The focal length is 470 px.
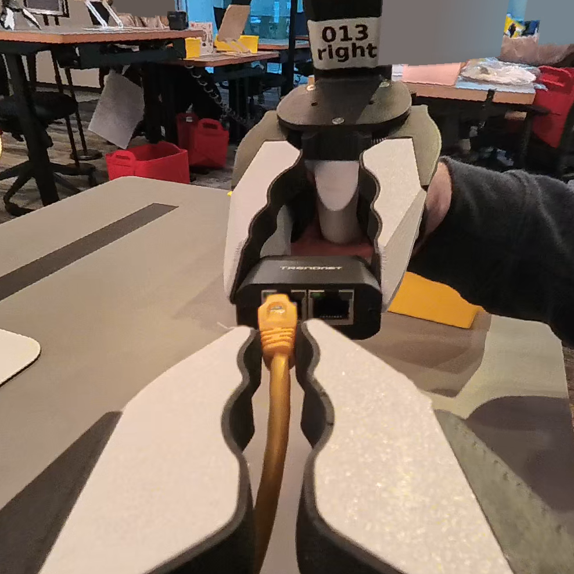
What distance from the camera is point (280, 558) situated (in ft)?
0.830

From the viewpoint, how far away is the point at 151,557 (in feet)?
0.197

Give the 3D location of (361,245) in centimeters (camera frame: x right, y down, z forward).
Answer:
(4.4, -2.1, 29.0)

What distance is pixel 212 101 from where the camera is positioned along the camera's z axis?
11.957 ft

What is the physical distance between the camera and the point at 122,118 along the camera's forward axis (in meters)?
3.658

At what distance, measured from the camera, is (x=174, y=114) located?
3.478 metres

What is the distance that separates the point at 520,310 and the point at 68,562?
1.203ft

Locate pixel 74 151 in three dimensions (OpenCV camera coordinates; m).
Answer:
(-1.502, -0.892, 3.477)

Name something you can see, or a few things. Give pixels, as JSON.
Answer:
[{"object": "orange ethernet cord", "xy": [278, 413]}]

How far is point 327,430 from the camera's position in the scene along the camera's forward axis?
8.6 centimetres

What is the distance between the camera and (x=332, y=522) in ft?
0.216

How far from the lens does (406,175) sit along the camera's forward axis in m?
0.230
